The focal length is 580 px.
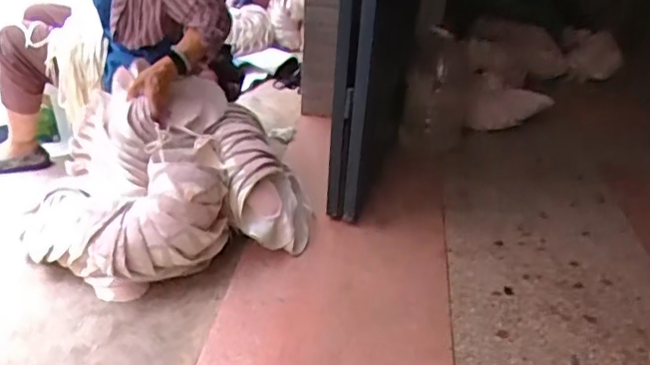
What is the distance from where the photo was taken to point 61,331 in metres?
1.283

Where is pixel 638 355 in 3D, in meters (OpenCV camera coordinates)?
(0.686, 0.379, 1.272)

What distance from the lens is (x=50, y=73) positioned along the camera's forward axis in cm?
164.2

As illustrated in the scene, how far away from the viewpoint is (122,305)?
4.414 ft

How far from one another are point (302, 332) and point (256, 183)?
1.284 ft

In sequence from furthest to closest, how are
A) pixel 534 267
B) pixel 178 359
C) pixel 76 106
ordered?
pixel 76 106, pixel 534 267, pixel 178 359

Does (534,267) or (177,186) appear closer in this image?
(177,186)

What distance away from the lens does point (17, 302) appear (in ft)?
4.492

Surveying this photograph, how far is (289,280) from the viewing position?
1396 mm

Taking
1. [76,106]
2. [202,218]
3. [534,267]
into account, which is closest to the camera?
[202,218]

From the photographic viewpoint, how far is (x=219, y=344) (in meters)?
1.216

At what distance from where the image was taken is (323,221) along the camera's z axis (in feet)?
5.356

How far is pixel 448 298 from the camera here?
1402 mm

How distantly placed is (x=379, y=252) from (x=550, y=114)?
4.775 ft

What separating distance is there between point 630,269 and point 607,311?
0.212m

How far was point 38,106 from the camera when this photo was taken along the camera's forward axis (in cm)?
176.1

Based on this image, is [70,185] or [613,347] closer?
[613,347]

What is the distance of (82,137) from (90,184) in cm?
11.9

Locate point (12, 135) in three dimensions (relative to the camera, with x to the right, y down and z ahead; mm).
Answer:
(-999, -151, 1858)

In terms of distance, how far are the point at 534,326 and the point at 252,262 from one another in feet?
2.213

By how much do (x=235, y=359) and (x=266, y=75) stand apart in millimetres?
1710

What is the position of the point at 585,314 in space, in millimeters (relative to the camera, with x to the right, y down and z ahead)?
(603, 306, 1344)

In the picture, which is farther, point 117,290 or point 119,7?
point 119,7
